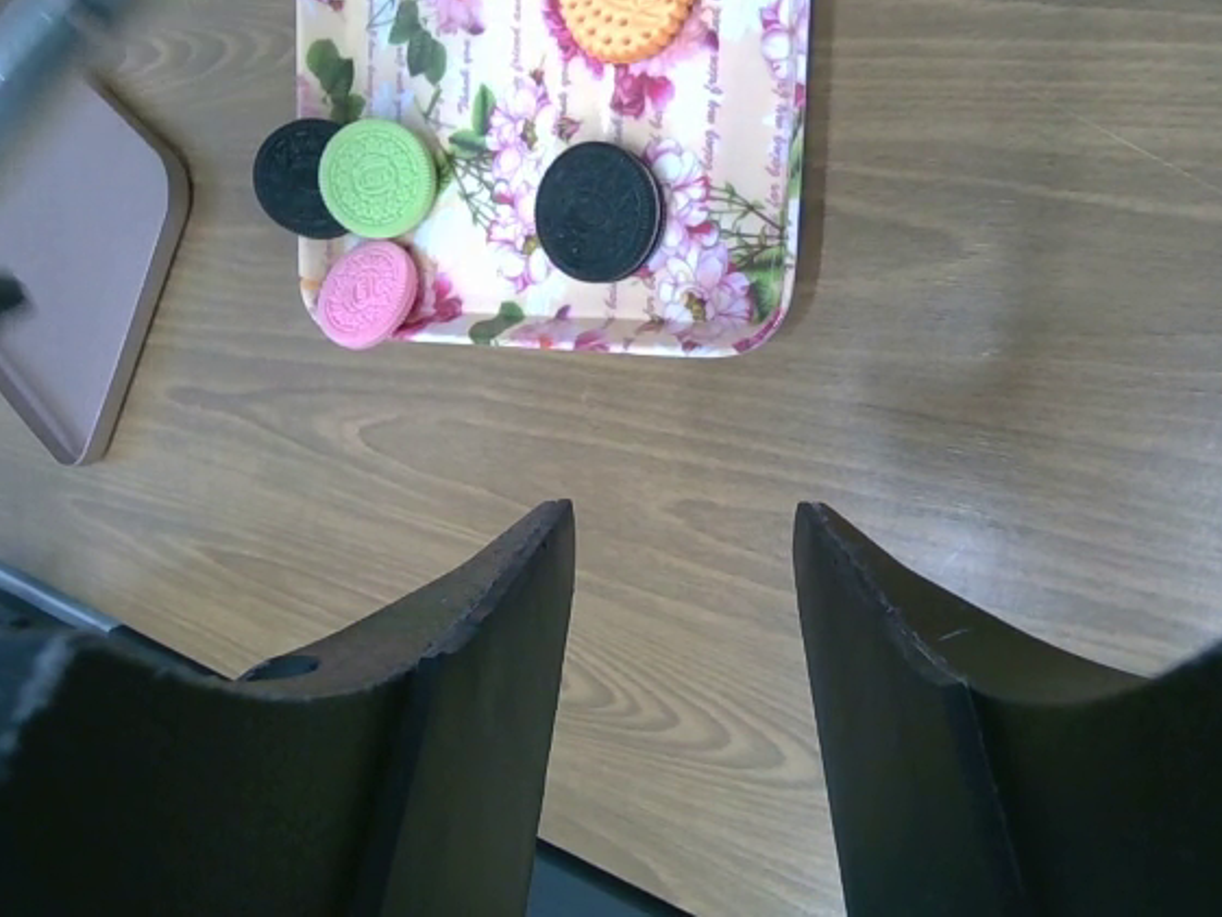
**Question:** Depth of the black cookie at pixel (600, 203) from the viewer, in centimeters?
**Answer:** 27.9 cm

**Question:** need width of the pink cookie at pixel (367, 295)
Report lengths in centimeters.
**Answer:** 4.5 cm

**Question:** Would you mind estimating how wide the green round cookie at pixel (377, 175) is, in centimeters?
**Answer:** 4.6 cm

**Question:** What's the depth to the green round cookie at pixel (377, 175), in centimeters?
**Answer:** 31.9 cm

